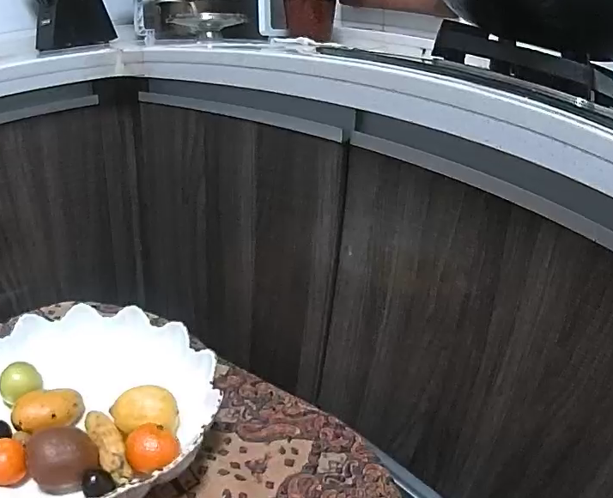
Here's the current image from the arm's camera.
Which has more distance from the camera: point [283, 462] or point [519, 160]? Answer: point [283, 462]
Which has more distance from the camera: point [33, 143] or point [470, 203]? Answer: point [33, 143]
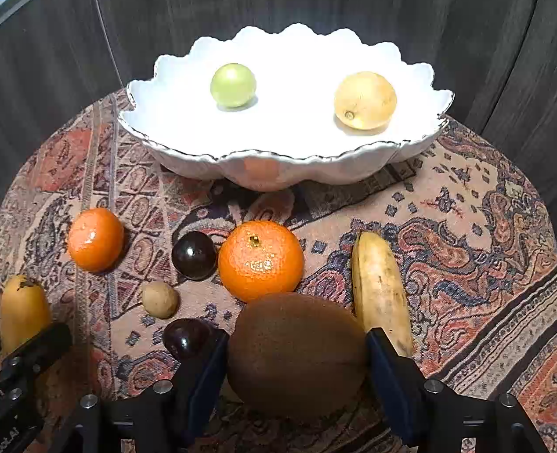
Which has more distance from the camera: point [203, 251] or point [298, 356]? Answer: point [203, 251]
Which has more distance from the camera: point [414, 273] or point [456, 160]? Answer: point [456, 160]
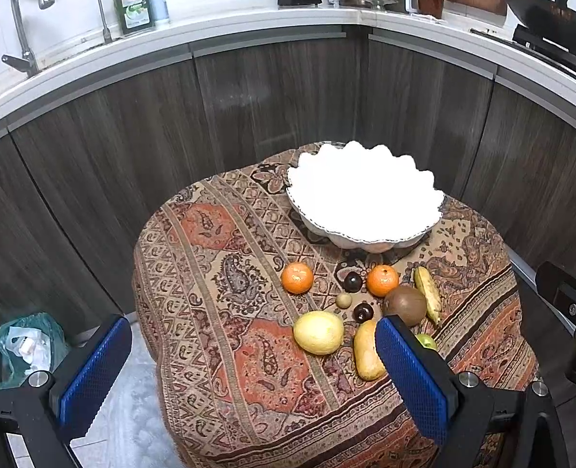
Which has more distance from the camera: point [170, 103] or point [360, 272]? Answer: point [170, 103]
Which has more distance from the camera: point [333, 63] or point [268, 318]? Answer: point [333, 63]
